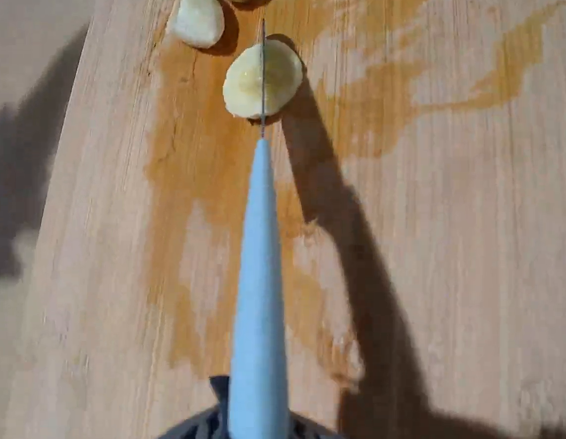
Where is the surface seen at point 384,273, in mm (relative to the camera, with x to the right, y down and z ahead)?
(33, 17, 154)

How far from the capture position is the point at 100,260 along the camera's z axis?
0.703 ft

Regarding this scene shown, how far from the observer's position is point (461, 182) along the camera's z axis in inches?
6.04

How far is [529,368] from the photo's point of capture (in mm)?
127

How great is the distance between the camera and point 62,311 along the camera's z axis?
21.5 cm

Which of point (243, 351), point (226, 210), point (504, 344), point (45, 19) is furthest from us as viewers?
point (45, 19)

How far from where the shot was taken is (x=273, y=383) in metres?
0.096

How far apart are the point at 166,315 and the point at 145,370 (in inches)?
0.92

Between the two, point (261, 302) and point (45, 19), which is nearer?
point (261, 302)

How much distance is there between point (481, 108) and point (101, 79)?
0.646ft

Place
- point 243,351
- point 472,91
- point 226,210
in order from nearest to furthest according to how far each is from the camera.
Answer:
point 243,351, point 472,91, point 226,210

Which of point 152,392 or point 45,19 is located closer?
point 152,392

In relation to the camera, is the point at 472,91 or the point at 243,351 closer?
the point at 243,351

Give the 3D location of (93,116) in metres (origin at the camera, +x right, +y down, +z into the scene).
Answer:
(-0.100, -0.056, 0.253)

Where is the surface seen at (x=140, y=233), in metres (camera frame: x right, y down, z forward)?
(-0.062, 0.005, 0.208)

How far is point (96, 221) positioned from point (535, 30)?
194 millimetres

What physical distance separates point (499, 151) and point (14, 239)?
265 millimetres

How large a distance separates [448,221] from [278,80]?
89 millimetres

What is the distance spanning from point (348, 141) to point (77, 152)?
0.150 m

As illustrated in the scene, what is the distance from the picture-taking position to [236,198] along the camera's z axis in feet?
0.625

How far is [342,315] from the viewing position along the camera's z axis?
0.509 feet

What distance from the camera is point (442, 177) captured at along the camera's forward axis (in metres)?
0.157

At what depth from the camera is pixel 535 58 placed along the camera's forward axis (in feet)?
0.513
